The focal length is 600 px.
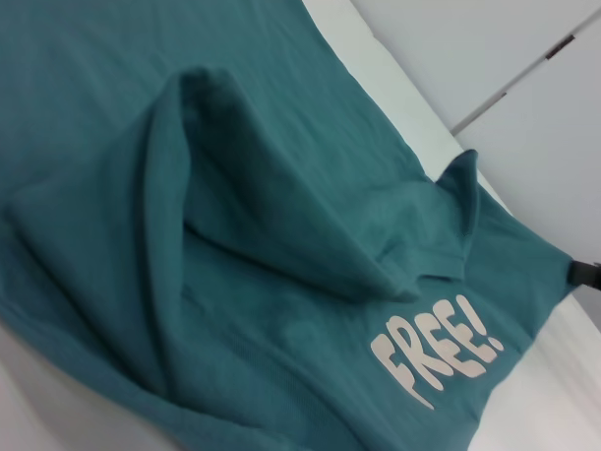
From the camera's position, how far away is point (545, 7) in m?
0.837

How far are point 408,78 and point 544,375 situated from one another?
0.546 meters

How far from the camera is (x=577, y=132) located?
0.830 m

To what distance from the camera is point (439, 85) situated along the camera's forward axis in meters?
0.912

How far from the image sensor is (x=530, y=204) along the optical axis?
860 mm

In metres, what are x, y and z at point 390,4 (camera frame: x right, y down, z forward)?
(0.139, -0.343, 0.941)

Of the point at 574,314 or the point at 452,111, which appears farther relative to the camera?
the point at 452,111

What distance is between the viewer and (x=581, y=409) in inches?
21.37

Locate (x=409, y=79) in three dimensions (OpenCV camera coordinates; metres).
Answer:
(0.168, -0.225, 0.931)

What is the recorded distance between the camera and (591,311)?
83.1cm

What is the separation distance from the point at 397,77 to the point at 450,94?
0.092 metres

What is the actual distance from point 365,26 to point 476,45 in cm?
16.7

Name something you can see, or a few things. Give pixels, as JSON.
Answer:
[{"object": "white lettering", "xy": [438, 348]}, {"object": "blue shirt", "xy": [276, 233]}]

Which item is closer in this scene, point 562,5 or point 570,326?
point 570,326

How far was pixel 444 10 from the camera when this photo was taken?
90.2 centimetres

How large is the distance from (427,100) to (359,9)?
0.188 metres

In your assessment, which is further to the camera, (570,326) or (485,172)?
(485,172)

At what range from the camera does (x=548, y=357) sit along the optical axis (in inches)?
21.93
